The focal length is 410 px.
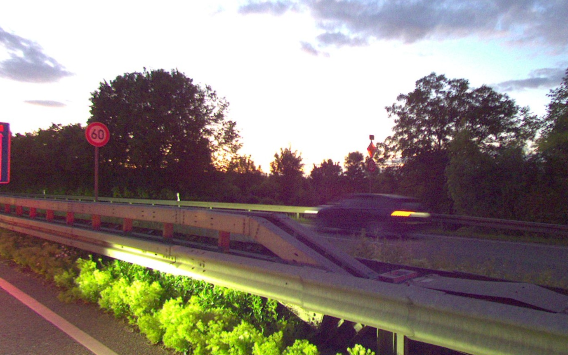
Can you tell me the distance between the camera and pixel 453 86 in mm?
32724

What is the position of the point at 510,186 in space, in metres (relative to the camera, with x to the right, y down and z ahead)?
(9.64, 0.39, 16.74)

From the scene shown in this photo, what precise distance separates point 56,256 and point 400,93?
104 feet

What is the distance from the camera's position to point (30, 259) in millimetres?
7176

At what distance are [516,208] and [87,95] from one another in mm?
37434

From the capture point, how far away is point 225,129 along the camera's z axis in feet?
119

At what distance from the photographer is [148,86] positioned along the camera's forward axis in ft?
126

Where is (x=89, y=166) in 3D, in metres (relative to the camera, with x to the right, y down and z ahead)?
(-20.03, -1.07, 44.81)

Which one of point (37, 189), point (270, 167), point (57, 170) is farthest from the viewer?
point (37, 189)

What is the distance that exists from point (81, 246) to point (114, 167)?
4081 cm

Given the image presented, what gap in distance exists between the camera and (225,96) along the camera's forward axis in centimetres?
3723

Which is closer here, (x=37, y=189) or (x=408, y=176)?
(x=408, y=176)

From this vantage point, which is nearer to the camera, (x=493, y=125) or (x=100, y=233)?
(x=100, y=233)

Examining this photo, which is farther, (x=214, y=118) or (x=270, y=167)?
(x=270, y=167)

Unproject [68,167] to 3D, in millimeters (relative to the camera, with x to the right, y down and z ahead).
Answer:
(-24356, -1075, 49449)

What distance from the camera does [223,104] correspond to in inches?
1481

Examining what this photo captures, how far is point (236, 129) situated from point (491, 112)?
72.6 ft

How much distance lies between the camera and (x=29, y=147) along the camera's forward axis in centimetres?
6453

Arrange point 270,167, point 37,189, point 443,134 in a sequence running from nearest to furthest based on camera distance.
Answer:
1. point 443,134
2. point 270,167
3. point 37,189

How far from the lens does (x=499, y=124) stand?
28.8 meters

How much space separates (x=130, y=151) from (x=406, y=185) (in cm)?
2405

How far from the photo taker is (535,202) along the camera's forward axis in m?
15.9

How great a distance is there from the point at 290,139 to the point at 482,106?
62.4ft
